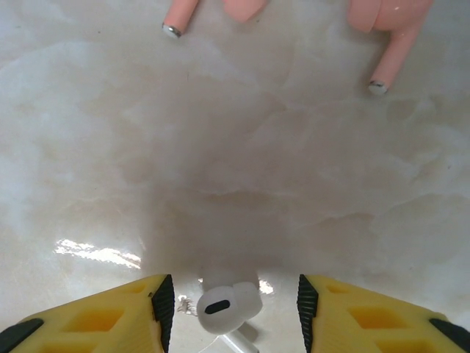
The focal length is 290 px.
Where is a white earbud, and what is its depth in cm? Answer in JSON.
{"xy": [228, 303], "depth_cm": 9.4}
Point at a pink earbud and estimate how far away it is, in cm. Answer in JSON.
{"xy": [181, 16], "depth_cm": 8.4}
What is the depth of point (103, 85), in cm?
9.2
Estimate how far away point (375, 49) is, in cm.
9.0
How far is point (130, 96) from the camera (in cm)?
9.3
